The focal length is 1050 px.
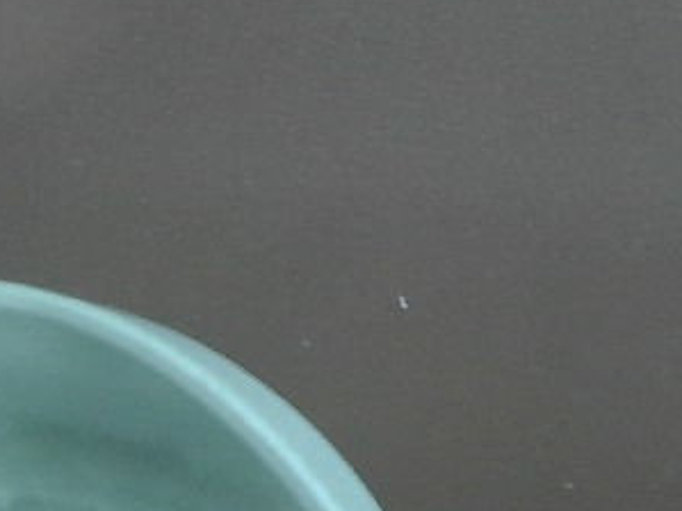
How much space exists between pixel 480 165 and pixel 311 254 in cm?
3.8

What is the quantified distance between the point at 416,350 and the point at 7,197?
0.291 feet

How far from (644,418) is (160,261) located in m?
0.10

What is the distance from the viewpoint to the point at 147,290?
0.21 m

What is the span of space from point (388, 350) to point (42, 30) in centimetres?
9.6

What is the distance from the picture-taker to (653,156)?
210 millimetres

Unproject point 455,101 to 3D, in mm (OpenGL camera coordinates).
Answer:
(23, 31, -211)

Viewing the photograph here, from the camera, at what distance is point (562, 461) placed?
21.2 centimetres

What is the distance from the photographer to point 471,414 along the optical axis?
212 millimetres

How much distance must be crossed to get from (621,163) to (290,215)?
0.07 metres

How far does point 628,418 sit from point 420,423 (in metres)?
0.04

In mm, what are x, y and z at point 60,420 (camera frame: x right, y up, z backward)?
(-51, -30, -196)

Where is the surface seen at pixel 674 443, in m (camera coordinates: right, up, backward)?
(0.066, -0.037, -0.211)

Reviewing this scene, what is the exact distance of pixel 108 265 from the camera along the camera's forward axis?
216mm

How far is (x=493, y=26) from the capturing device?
211mm

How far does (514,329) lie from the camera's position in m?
0.21

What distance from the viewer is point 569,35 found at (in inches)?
8.26

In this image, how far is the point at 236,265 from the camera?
0.702ft
